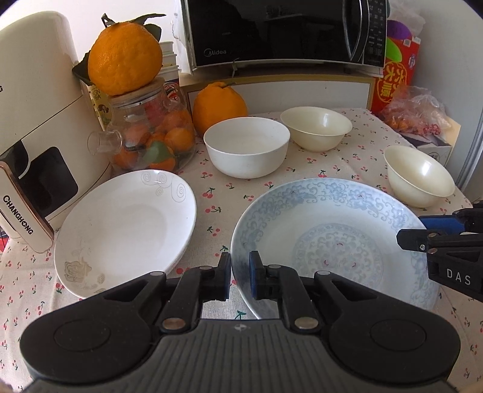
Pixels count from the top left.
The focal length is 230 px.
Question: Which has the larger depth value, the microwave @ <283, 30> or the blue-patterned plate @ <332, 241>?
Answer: The microwave, it's more distant.

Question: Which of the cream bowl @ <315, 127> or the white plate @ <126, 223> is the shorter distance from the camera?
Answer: It looks like the white plate is nearer.

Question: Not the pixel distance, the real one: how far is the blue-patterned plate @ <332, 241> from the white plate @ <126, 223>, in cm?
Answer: 21.9 cm

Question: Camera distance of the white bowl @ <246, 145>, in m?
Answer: Around 0.312 m.

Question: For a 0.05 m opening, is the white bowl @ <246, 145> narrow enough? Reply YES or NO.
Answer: NO

